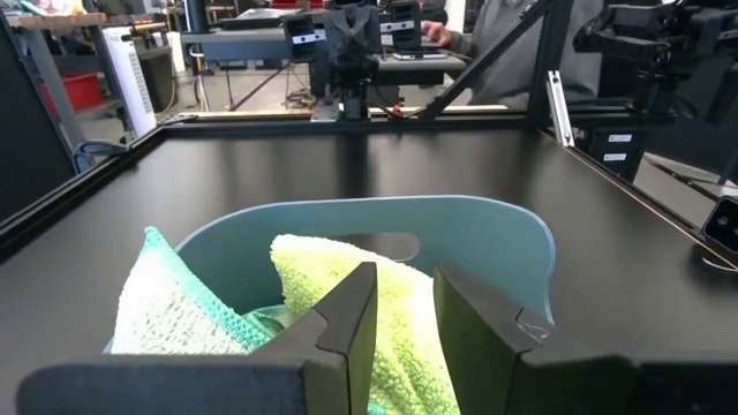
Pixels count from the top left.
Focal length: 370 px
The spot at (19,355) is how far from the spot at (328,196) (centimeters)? approximately 31.5 centimeters
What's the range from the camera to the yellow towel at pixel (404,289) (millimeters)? approximately 167 millimeters
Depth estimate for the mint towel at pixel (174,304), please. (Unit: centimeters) approximately 11.5 centimeters
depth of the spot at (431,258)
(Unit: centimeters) approximately 22.9 centimeters
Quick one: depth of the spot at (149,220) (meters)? approximately 0.422 meters
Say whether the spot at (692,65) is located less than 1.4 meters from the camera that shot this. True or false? true
